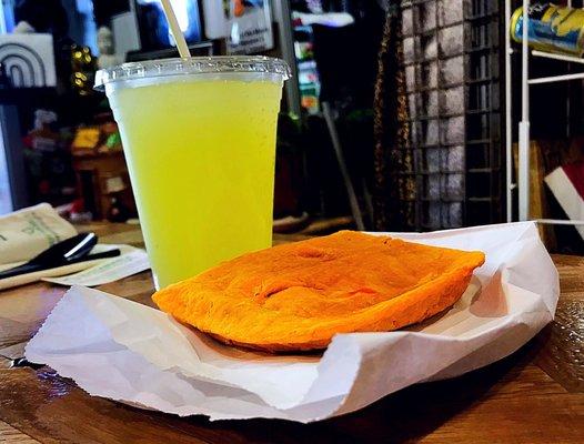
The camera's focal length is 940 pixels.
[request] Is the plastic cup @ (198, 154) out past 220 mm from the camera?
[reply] yes
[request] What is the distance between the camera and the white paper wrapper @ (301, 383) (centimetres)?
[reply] Its depth is about 37.2 cm.
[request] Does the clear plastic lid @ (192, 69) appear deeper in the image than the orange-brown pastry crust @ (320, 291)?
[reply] yes
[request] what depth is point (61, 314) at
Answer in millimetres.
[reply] That's 424 mm.
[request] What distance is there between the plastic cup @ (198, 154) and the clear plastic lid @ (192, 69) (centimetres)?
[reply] It's about 4.6 cm.
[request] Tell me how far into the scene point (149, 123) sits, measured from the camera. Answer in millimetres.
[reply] Somewhere near 512 mm.
